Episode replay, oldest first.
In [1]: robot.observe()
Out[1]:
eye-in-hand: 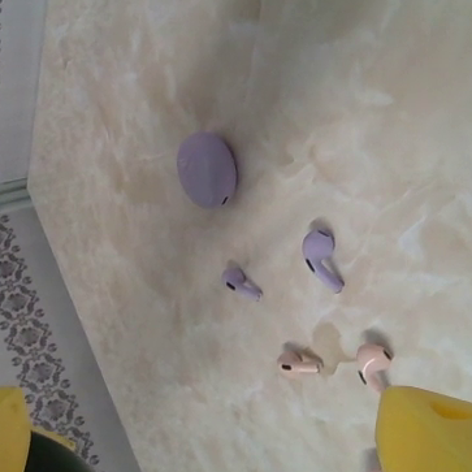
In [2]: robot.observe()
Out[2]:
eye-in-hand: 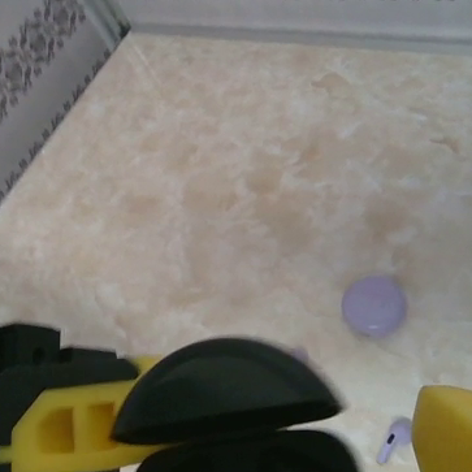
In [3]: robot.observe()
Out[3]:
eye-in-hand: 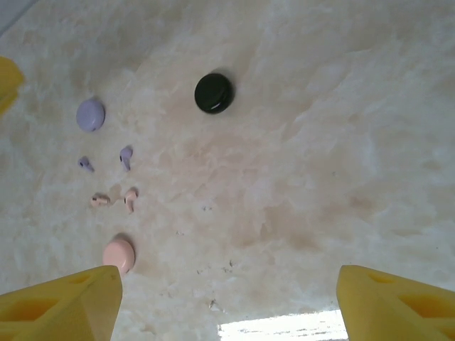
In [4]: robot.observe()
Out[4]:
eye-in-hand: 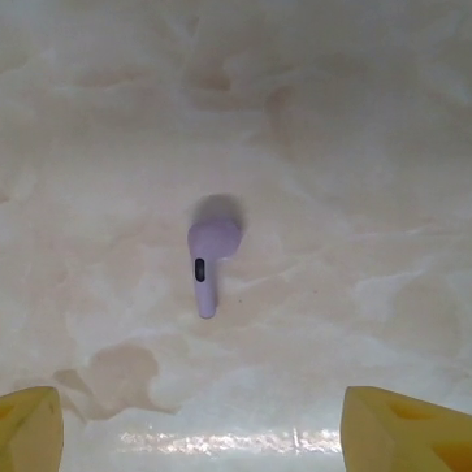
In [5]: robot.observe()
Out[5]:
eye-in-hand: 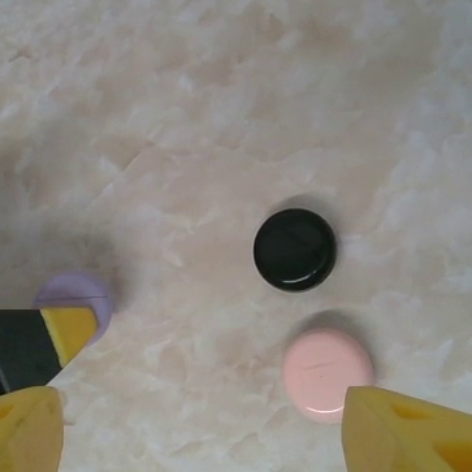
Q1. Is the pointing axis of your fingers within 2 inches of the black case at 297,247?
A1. no

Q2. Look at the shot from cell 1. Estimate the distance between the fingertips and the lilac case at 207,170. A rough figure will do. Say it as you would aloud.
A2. nine inches

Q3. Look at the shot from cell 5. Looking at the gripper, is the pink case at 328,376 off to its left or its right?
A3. right

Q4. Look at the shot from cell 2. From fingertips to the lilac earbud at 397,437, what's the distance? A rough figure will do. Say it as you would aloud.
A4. thirteen inches

